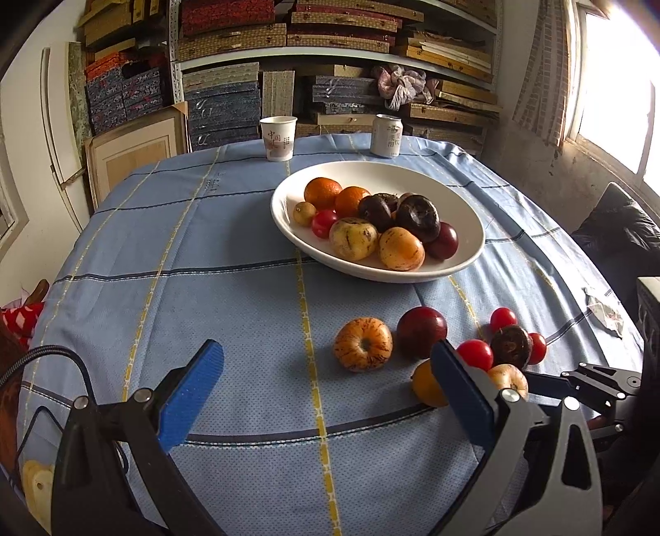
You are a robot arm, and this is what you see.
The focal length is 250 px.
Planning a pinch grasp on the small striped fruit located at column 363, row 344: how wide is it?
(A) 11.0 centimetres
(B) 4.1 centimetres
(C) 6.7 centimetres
B
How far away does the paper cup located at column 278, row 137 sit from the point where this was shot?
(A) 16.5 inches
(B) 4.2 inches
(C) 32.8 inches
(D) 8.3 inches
A
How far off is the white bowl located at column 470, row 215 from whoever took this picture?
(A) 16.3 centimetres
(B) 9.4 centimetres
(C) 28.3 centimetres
C
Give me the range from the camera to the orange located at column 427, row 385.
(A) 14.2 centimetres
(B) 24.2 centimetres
A
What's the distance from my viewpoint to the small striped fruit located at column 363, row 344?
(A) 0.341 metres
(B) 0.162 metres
B
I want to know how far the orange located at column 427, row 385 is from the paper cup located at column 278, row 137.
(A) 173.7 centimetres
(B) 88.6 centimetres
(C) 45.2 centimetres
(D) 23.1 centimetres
C
